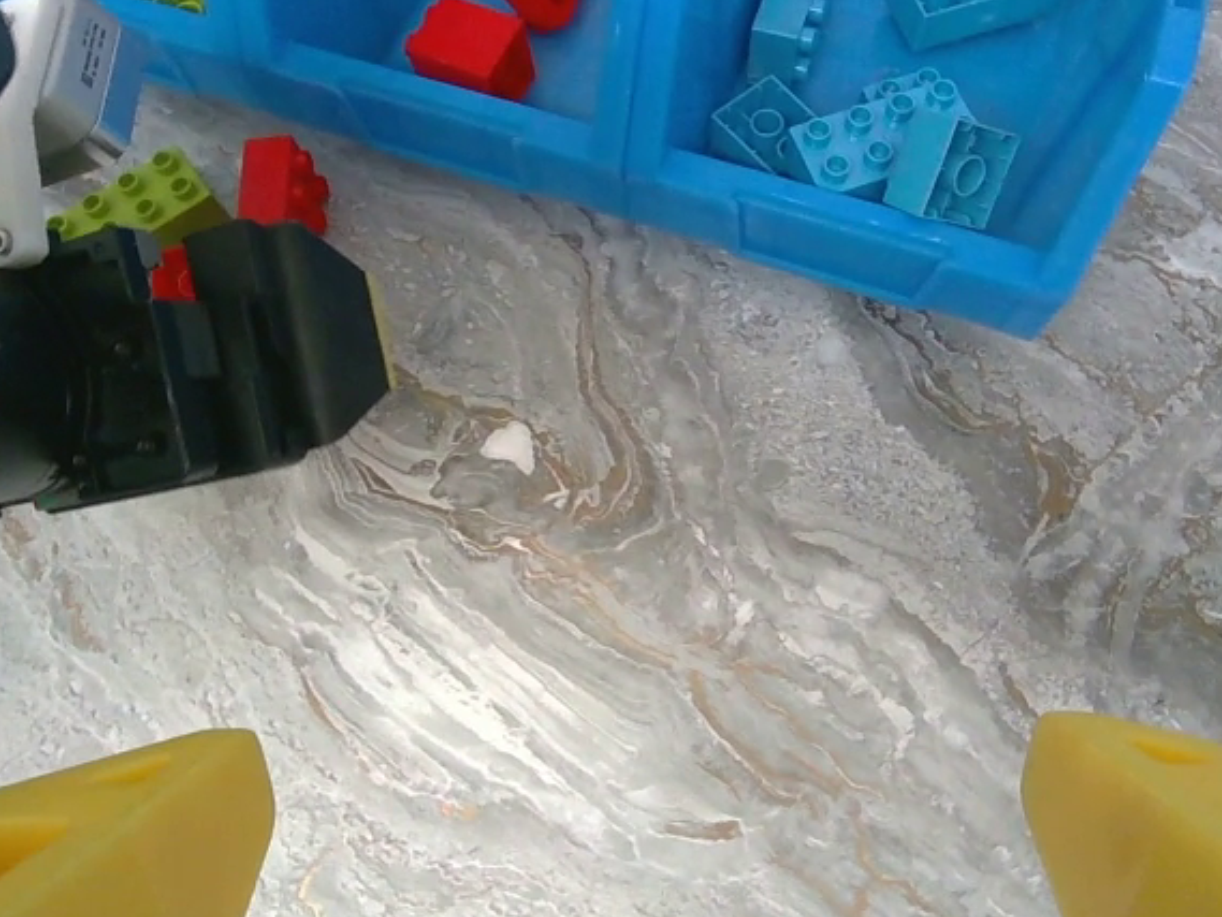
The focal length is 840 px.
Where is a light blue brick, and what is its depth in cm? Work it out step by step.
Position in the image: (950, 168)
Edges: (897, 150), (1001, 187)
Apparent size = sqrt((1001 - 897)**2 + (187 - 150)**2) = 110 px
True size ~ 3.8 cm
Distance from the camera = focal length * true size / apparent size = 840 * 3.8 / 110 = 29.0 cm
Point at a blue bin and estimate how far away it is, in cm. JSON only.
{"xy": [316, 7], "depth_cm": 32.2}
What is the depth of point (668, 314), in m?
0.331
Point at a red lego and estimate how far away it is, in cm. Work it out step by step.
Position in the image: (469, 44)
Edges: (419, 30), (532, 62)
Apparent size = sqrt((532 - 419)**2 + (62 - 30)**2) = 117 px
True size ~ 4.7 cm
Distance from the camera = focal length * true size / apparent size = 840 * 4.7 / 117 = 33.7 cm
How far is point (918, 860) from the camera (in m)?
0.264
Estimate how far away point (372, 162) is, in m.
0.360
